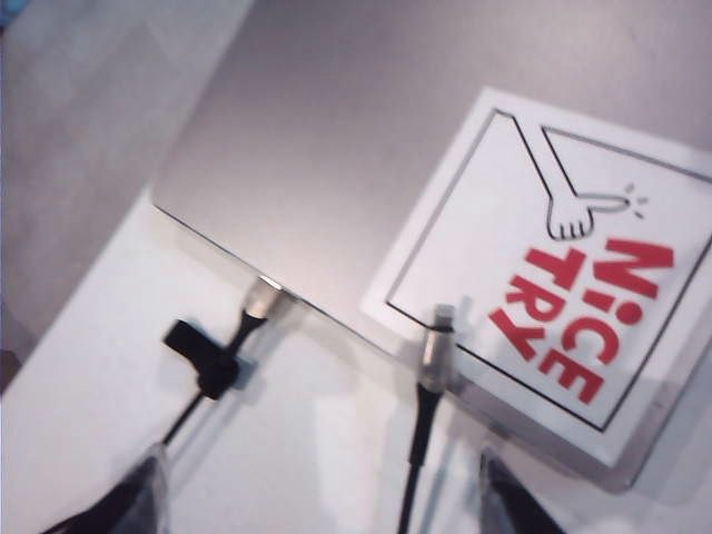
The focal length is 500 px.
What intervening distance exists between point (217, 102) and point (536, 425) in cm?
19.3

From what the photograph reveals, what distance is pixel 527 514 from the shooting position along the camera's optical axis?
3.09 inches

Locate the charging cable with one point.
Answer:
(422,429)

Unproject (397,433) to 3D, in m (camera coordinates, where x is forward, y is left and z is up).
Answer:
(0.174, -0.011, -0.057)

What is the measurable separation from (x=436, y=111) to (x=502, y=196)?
1.68 inches

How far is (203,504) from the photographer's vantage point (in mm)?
205

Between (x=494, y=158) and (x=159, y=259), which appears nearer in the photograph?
(x=494, y=158)

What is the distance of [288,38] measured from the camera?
8.92 inches

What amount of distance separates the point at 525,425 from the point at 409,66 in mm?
135

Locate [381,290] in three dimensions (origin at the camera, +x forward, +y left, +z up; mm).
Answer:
(176, -5, -8)

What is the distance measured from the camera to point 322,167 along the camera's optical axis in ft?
0.658

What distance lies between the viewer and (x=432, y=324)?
0.165 meters

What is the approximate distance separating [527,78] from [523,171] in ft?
0.112

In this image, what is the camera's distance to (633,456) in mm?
133

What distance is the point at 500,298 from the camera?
0.158 meters

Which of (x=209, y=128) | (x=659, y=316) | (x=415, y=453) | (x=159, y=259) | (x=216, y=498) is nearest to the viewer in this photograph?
(x=659, y=316)

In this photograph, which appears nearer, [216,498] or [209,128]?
[216,498]

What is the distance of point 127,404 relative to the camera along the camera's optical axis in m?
0.241

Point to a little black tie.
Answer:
(206, 358)
